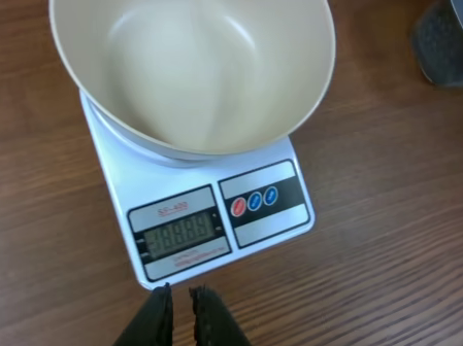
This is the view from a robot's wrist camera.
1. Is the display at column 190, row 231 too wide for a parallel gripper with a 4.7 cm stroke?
no
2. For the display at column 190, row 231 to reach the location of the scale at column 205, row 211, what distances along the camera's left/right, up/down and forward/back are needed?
right by 1.2 cm, up by 1.5 cm, forward by 0.3 cm
